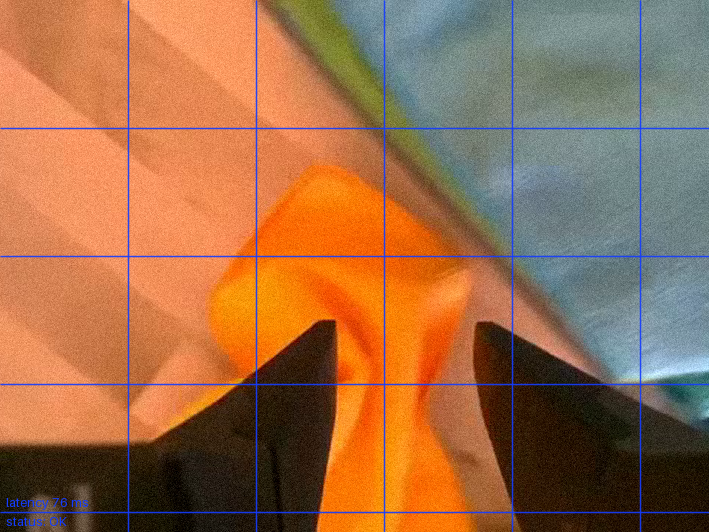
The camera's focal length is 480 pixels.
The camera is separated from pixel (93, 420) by 22.7 cm.
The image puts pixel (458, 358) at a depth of 20.9 cm.
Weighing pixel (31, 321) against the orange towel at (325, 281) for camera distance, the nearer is the orange towel at (325, 281).
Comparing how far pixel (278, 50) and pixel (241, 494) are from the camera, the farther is pixel (278, 50).
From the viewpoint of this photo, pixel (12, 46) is 21.5 cm away.
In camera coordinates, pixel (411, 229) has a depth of 20.1 cm.
